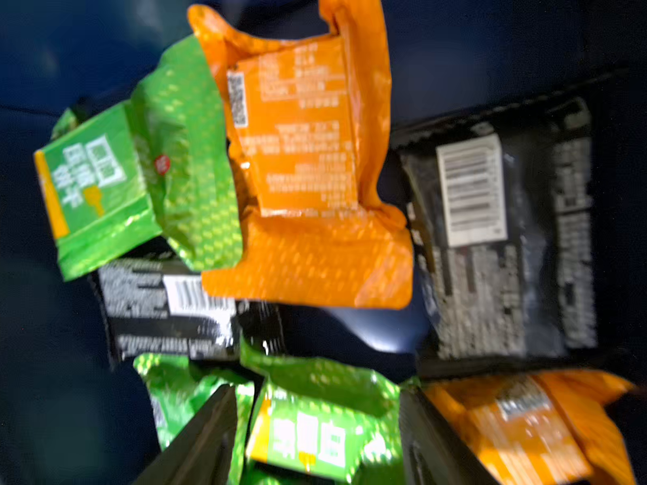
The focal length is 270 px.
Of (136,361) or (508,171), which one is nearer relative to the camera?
(508,171)

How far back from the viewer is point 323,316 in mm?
110

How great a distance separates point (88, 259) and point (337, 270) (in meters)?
0.086

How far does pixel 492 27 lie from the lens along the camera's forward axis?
80 mm

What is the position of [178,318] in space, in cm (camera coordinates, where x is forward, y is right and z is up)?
(10.4, -5.7, -2.8)

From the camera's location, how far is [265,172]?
3.31 inches

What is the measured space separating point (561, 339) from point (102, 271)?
0.518ft

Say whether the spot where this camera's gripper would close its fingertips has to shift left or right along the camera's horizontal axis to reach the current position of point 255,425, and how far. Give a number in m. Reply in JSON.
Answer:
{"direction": "left", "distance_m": 0.021}

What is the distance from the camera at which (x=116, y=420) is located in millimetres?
113

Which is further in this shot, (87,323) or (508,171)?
(87,323)

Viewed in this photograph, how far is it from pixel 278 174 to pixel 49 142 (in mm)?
91

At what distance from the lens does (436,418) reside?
0.222ft

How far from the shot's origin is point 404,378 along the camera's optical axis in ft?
0.359

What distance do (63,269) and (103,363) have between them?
4.4cm

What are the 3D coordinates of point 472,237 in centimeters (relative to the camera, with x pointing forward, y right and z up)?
(8.1, 4.3, 0.1)

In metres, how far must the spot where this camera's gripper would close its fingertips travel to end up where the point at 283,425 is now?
0.016

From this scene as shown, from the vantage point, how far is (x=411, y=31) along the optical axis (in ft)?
0.275

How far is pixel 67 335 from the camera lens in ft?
0.328

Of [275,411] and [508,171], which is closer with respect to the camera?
[508,171]

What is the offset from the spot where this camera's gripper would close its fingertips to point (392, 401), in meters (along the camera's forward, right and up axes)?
(-0.009, 0.025, 0.005)

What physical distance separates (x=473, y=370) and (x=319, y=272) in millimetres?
56

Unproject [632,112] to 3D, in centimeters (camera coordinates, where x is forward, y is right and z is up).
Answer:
(6.8, 7.3, 2.9)

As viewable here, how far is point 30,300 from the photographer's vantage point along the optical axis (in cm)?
9.0

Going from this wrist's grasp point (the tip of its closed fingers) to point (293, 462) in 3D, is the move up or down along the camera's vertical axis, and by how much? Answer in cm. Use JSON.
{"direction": "down", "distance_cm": 2.6}
